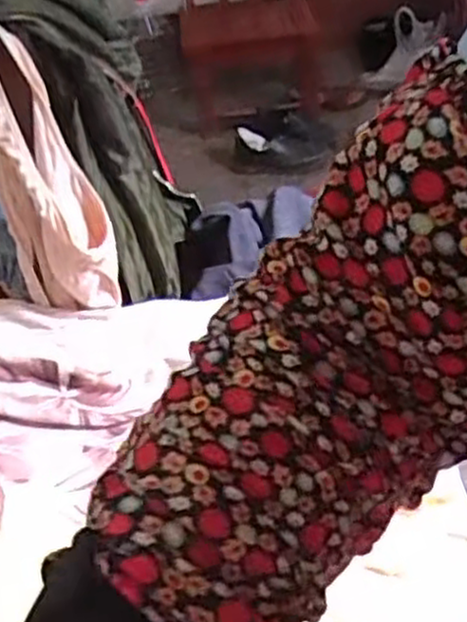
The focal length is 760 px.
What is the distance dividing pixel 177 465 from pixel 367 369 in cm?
7.5

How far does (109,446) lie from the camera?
872mm

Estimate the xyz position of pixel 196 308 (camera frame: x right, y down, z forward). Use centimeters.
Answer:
(-4.8, -0.4, 101.2)

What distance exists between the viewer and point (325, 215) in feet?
0.860

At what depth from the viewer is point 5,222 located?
0.883 m

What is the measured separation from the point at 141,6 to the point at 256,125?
73.2 centimetres

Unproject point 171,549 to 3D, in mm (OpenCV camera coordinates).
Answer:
(-18, 70, 229)

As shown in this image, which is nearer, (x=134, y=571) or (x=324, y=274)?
(x=134, y=571)

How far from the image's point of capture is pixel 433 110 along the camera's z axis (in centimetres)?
23.7

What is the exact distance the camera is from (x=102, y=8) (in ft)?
3.007

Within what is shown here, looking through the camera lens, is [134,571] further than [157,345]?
No

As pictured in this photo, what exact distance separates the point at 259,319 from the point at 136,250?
761mm

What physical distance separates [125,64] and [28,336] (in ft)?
1.183

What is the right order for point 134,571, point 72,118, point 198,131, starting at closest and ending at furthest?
point 134,571, point 72,118, point 198,131

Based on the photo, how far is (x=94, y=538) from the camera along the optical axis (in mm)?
235

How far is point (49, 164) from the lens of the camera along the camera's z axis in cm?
78.8

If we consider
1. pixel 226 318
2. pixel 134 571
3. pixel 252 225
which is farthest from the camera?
pixel 252 225

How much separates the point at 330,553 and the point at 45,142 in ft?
2.039

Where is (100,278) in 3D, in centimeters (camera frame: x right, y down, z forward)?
(-15.8, -4.0, 91.2)

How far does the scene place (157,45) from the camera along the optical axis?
2.762m

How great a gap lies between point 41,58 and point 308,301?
64.2 centimetres

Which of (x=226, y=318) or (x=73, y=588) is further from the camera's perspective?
(x=226, y=318)

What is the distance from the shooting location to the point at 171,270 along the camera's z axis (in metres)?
1.065
